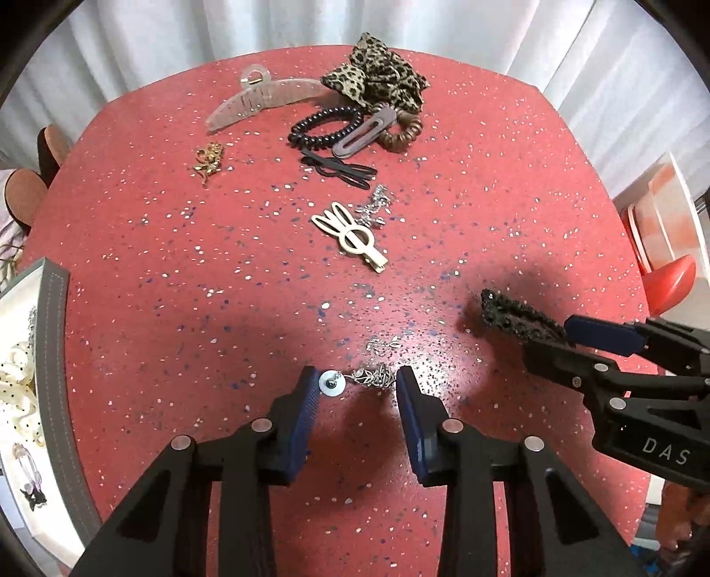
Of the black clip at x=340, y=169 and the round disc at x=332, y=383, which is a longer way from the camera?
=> the black clip
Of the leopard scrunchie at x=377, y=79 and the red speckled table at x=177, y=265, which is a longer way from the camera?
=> the leopard scrunchie
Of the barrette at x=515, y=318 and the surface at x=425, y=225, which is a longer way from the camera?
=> the surface at x=425, y=225
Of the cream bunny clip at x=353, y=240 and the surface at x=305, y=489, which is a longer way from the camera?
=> the cream bunny clip at x=353, y=240
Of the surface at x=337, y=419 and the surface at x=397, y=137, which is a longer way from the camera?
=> the surface at x=397, y=137
